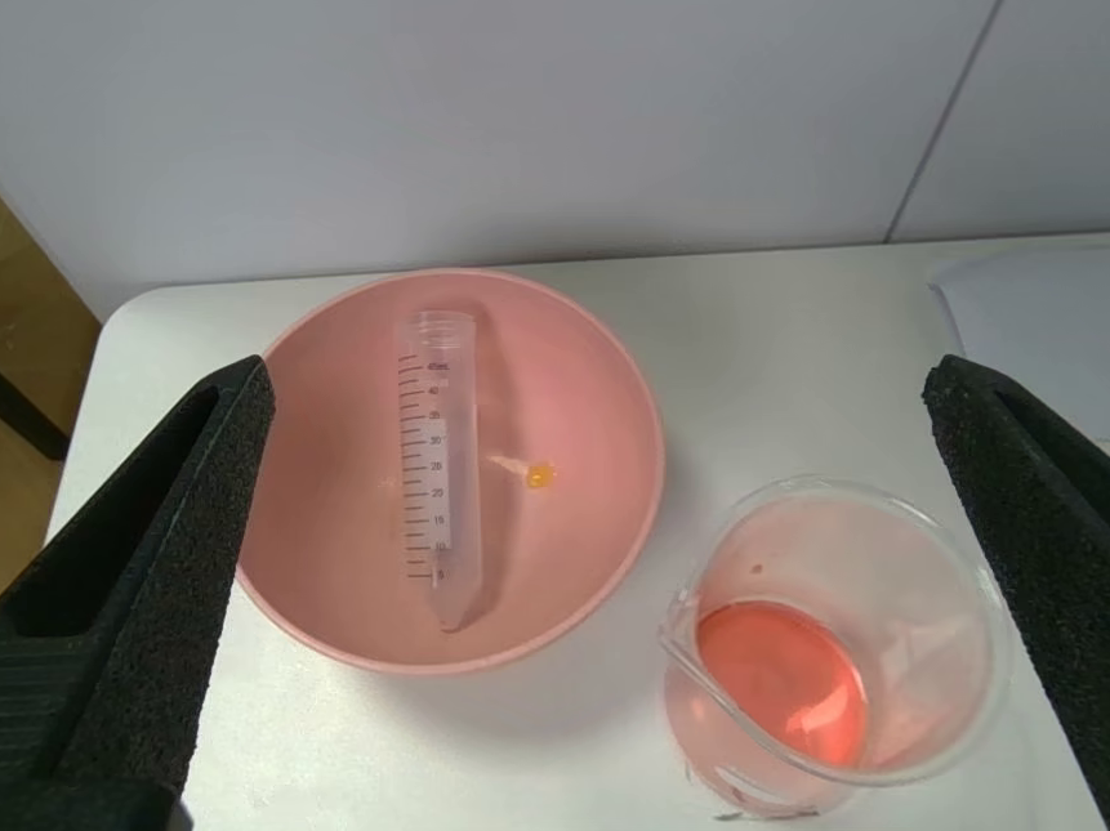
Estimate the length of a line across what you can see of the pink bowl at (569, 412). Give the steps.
Actual size ≈ 14.8 cm
Opposite edges: (430, 674), (483, 271)
Size in the image = √((483 - 430)² + (674 - 271)²) = 406 px
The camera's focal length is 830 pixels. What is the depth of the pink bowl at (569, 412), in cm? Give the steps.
Depth = focal length · actual size / size in the image = 830 · 14.8 / 406 = 30.3 cm
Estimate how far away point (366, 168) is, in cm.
35.4
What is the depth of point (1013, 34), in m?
0.315
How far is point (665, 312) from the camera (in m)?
0.393
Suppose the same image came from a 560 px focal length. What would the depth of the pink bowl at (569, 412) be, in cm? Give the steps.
Depth = focal length · actual size / size in the image = 560 · 14.8 / 406 = 20.4 cm
